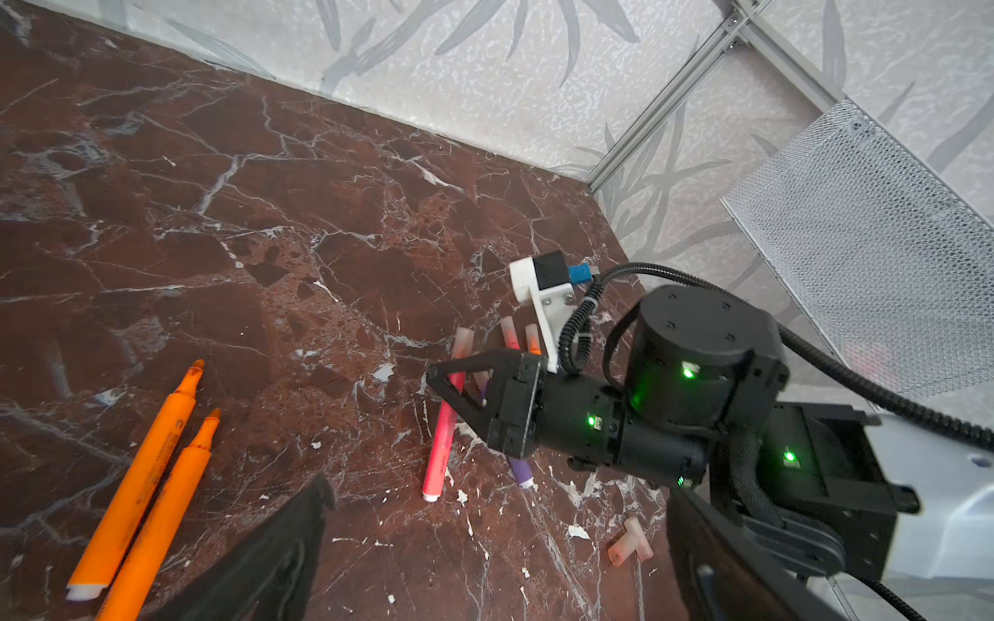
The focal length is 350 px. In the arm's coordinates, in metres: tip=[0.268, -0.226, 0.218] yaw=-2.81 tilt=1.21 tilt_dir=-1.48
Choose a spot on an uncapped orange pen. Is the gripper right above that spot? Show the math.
Uncapped orange pen: pixel (140, 473)
Where the gripper would land: (323, 570)
Gap right in the picture ≈ -0.113 m
Gap up in the picture ≈ 0.039 m
Picture right, in the arm's axes = (cos(yaw), sin(yaw)) = (cos(-2.81), sin(-2.81)) = (-0.946, -0.326)
Picture up, in the arm's axes = (-sin(yaw), cos(yaw)) = (0.326, -0.946)
Move = gap right × picture right + gap up × picture up = -0.113 × (-0.946, -0.326) + 0.039 × (0.326, -0.946) = (0.120, 0.000) m
Target = tip + move = (0.268, -0.226) + (0.120, 0.000) = (0.388, -0.226) m
Length of the move = √(0.120² + 0.000²) = 0.120 m
Lined up (within 0.02 m)? 0.120 ≥ 0.02, so no
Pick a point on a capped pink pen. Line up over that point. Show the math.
Capped pink pen: pixel (442, 441)
Where the gripper would land: (323, 570)
Gap right in the picture ≈ 0.071 m
Gap up in the picture ≈ 0.087 m
Picture right, in the arm's axes = (cos(yaw), sin(yaw)) = (cos(-2.81), sin(-2.81)) = (-0.946, -0.326)
Picture up, in the arm's axes = (-sin(yaw), cos(yaw)) = (0.326, -0.946)
Move = gap right × picture right + gap up × picture up = 0.071 × (-0.946, -0.326) + 0.087 × (0.326, -0.946) = (-0.039, -0.105) m
Target = tip + move = (0.268, -0.226) + (-0.039, -0.105) = (0.229, -0.331) m
Length of the move = √((-0.039)² + (-0.105)²) = 0.112 m
Already lined up (within 0.02 m)? 0.112 ≥ 0.02, so no
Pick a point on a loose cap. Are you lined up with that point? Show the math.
Loose cap: pixel (627, 543)
Where the gripper would land: (323, 570)
Gap right in the picture ≈ 0.291 m
Gap up in the picture ≈ 0.029 m
Picture right, in the arm's axes = (cos(yaw), sin(yaw)) = (cos(-2.81), sin(-2.81)) = (-0.946, -0.326)
Picture up, in the arm's axes = (-sin(yaw), cos(yaw)) = (0.326, -0.946)
Move = gap right × picture right + gap up × picture up = 0.291 × (-0.946, -0.326) + 0.029 × (0.326, -0.946) = (-0.266, -0.122) m
Target = tip + move = (0.268, -0.226) + (-0.266, -0.122) = (0.002, -0.348) m
Length of the move = √((-0.266)² + (-0.122)²) = 0.293 m
Lined up (within 0.02 m)? 0.293 ≥ 0.02, so no
